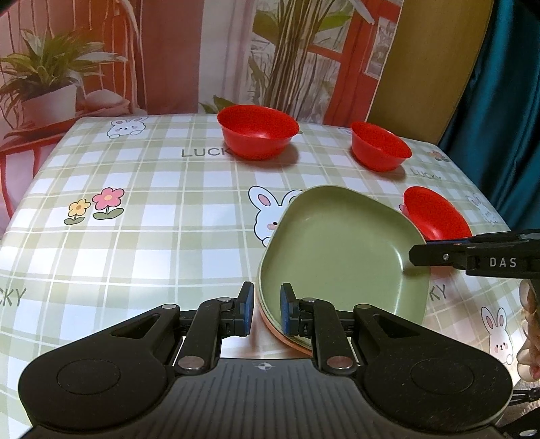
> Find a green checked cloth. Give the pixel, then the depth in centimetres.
(134, 236), 23.4 cm
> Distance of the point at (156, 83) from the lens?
About 41.0 cm.
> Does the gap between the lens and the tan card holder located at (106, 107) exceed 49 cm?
Not in this picture.
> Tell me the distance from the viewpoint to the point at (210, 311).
About 8.9 cm.
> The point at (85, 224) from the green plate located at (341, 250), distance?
About 26.9 cm.
